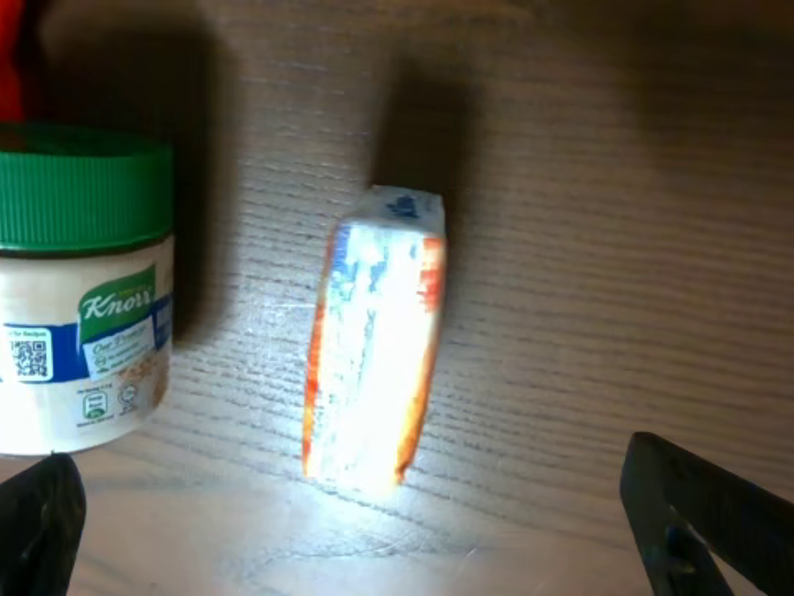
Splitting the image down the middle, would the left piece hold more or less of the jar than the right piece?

more

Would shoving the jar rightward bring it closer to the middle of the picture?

yes

